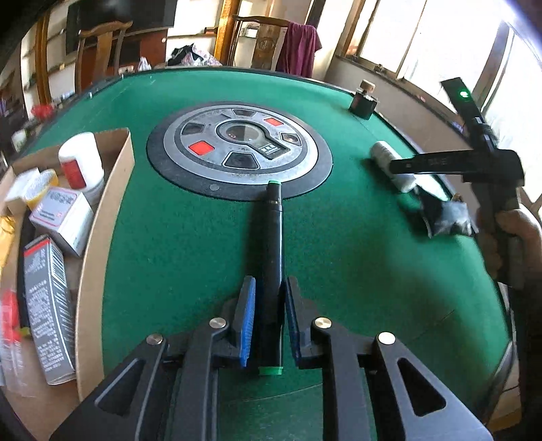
Determine whether pixel <396, 123> is positioned farther from the camera than pixel <387, 124>. (Y/N) Y
Where along the depth axis is pixel <266, 290>, counting from the camera? A rough figure will do. Tell me briefly. Close to 0.12 metres.
closer one? pixel <360, 105> / pixel <248, 56>
Answer in a sentence. It's pixel <360, 105>.
Find the depth of pixel <216, 254>. A rough figure will do. Tell me briefly. 0.14 metres.
Please tell me the depth of pixel <440, 157> as seen from the camera. A rough figure will do. Tell me briefly. Somewhere near 0.13 metres.
